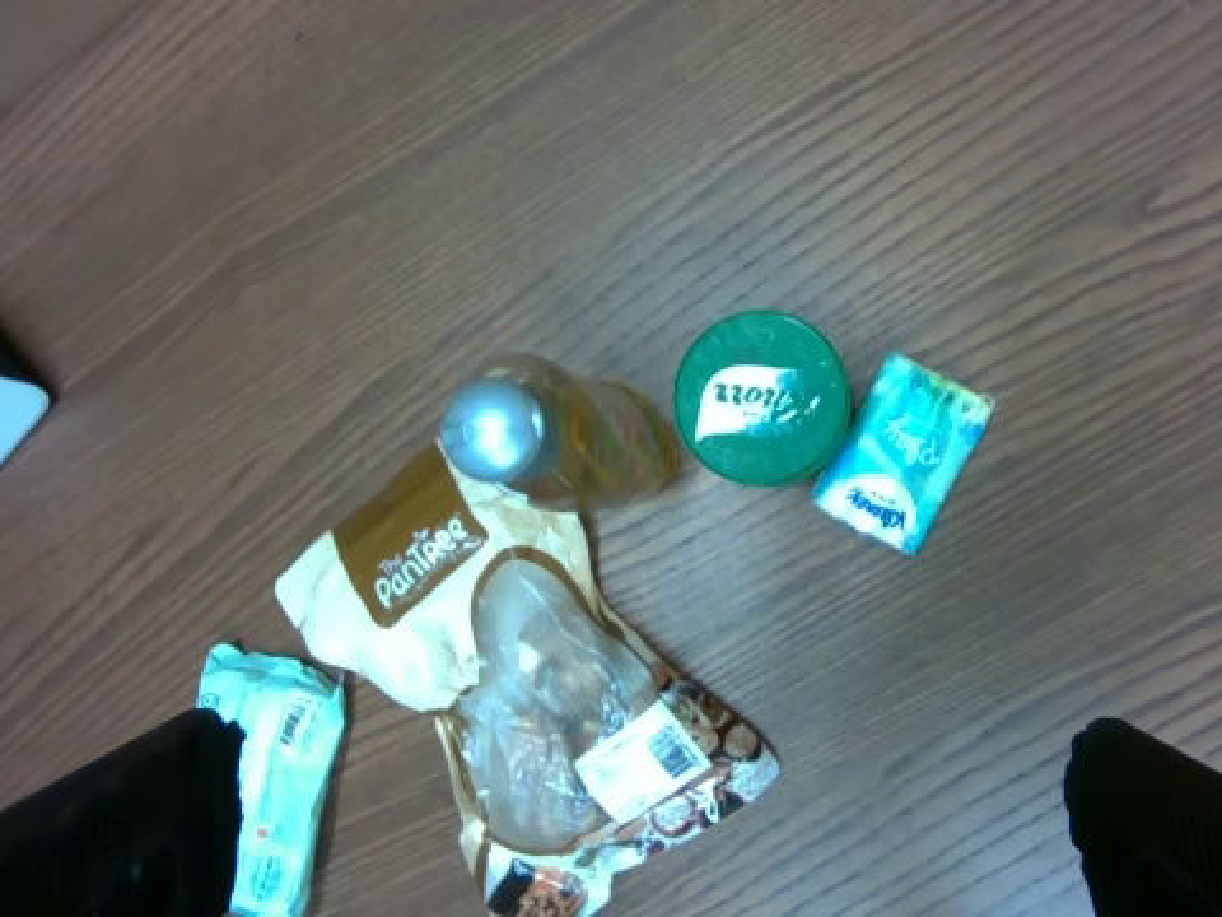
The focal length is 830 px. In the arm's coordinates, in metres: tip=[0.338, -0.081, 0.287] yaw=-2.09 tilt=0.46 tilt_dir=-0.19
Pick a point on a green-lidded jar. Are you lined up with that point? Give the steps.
Green-lidded jar: at (765, 396)
Where the gripper would land: (777, 533)
Error right in the image ≈ -0.001 m
Error up in the image ≈ 0.057 m
Image right, in the arm's axes = (cos(yaw), sin(yaw)) = (cos(-2.09), sin(-2.09)) = (-0.496, -0.868)
Image up, in the arm's axes = (-sin(yaw), cos(yaw)) = (0.868, -0.496)
Move = error right * image right + error up * image up = -0.001 * (-0.496, -0.868) + 0.057 * (0.868, -0.496) = (0.050, -0.027) m
Goal = tip + move = (0.338, -0.081) + (0.050, -0.027) = (0.388, -0.108) m
Distance to move = sqrt(0.050^2 + (-0.027)^2) = 0.057 m
Lined up (within 0.02 m)? 0.057 >= 0.02, so no
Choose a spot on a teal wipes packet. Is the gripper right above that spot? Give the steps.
Teal wipes packet: at (882, 487)
Where the gripper would land: (777, 533)
Error right in the image ≈ 0.046 m
Error up in the image ≈ 0.023 m
Image right, in the arm's axes = (cos(yaw), sin(yaw)) = (cos(-2.09), sin(-2.09)) = (-0.496, -0.868)
Image up, in the arm's axes = (-sin(yaw), cos(yaw)) = (0.868, -0.496)
Move = error right * image right + error up * image up = 0.046 * (-0.496, -0.868) + 0.023 * (0.868, -0.496) = (-0.003, -0.051) m
Goal = tip + move = (0.338, -0.081) + (-0.003, -0.051) = (0.335, -0.132) m
Distance to move = sqrt((-0.003)^2 + (-0.051)^2) = 0.051 m
Lined up (within 0.02 m)? 0.051 >= 0.02, so no
